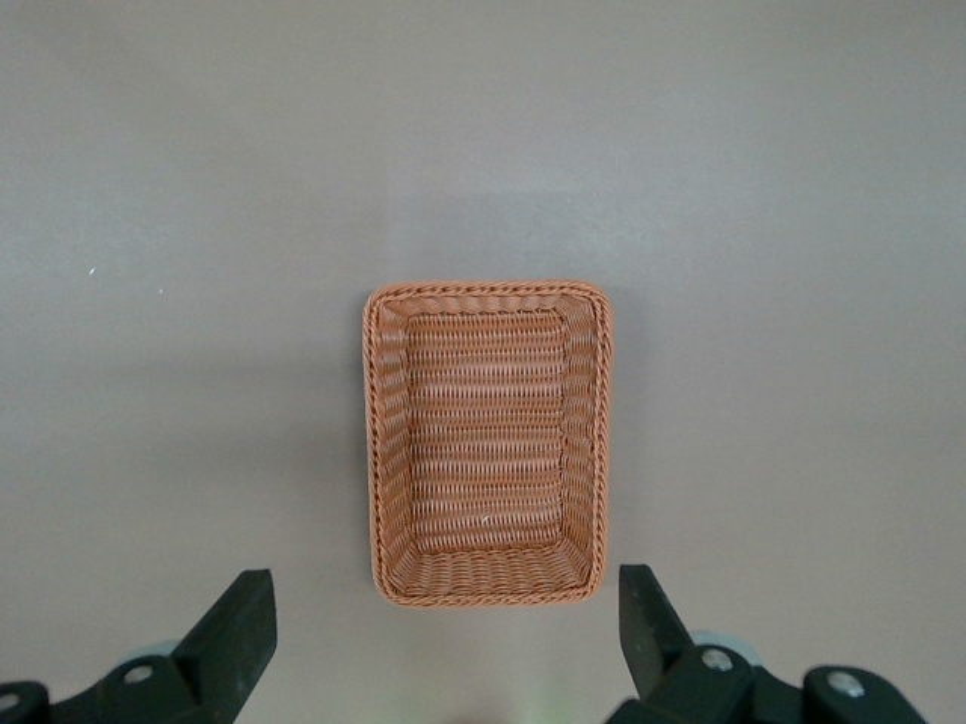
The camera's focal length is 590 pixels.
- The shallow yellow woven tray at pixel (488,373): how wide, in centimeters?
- Close to 24.1 centimeters.
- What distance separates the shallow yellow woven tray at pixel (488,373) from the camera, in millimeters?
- It's about 635 millimeters away.
